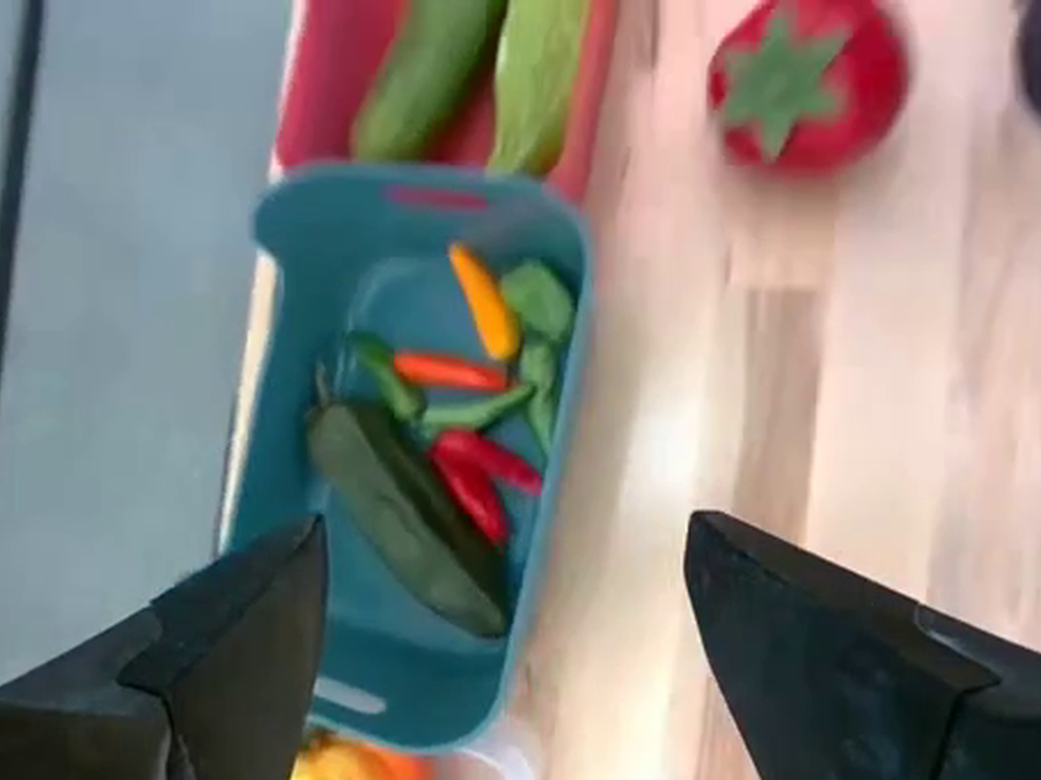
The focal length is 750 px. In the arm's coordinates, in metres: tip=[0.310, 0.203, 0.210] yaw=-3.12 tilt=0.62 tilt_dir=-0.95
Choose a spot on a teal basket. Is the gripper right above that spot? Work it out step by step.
Teal basket: pixel (358, 652)
Spot straight below the gripper: (660, 537)
Gap right in the image ≈ -0.127 m
Gap up in the image ≈ -0.049 m
Image right, in the arm's axes = (cos(yaw), sin(yaw)) = (cos(-3.12), sin(-3.12)) = (-1.000, -0.022)
Image up, in the arm's axes = (-sin(yaw), cos(yaw)) = (0.022, -1.000)
Move = gap right * image right + gap up * image up = -0.127 * (-1.000, -0.022) + (-0.049) * (0.022, -1.000) = (0.126, 0.052) m
Goal = tip + move = (0.310, 0.203) + (0.126, 0.052) = (0.436, 0.255) m
Length of the move = sqrt(0.126^2 + 0.052^2) = 0.136 m
Lined up (within 0.02 m)? 0.136 >= 0.02, so no
